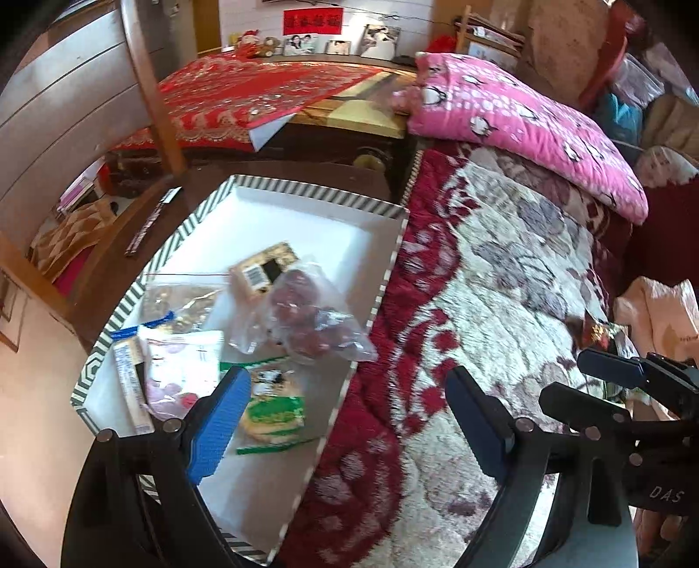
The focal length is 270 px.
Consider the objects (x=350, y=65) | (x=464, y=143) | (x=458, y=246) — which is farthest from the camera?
(x=350, y=65)

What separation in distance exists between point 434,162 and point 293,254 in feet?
0.962

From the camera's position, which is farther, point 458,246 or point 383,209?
point 458,246

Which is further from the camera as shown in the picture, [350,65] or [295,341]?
[350,65]

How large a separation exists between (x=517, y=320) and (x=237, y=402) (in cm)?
27.8

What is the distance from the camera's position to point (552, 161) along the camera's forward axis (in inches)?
12.84

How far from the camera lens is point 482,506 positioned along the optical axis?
153 mm

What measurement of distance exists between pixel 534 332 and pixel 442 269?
5.13 inches

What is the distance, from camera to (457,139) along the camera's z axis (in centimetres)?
40.5

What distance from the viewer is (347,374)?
0.171 meters

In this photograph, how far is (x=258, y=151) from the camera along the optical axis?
58.4cm

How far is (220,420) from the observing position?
0.080 m

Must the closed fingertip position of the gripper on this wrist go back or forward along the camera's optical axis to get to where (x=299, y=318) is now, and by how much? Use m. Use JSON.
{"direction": "forward", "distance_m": 0.040}

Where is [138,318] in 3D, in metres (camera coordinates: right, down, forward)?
(-0.210, 0.025, 0.207)

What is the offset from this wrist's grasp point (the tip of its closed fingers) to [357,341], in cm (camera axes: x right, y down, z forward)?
(0.6, -0.5, 3.8)

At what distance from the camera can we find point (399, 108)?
45.8cm

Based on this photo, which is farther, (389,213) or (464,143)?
(464,143)

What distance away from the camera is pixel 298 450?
0.163 m

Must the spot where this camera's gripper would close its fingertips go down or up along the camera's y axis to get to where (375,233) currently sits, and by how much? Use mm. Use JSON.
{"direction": "up", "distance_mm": 101}

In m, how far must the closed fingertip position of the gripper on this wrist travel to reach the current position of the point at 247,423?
0.092

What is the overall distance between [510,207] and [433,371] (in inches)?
12.61

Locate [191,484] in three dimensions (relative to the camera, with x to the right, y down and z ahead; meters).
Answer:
(-0.040, 0.049, 0.047)

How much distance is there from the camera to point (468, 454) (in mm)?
182

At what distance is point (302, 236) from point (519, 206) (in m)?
0.356

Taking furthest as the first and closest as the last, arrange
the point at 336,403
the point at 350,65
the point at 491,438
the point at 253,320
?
the point at 350,65 > the point at 253,320 > the point at 336,403 > the point at 491,438

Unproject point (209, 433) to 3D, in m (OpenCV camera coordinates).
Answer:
(-0.046, 0.046, 0.071)

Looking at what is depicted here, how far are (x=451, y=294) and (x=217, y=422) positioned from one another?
249 mm
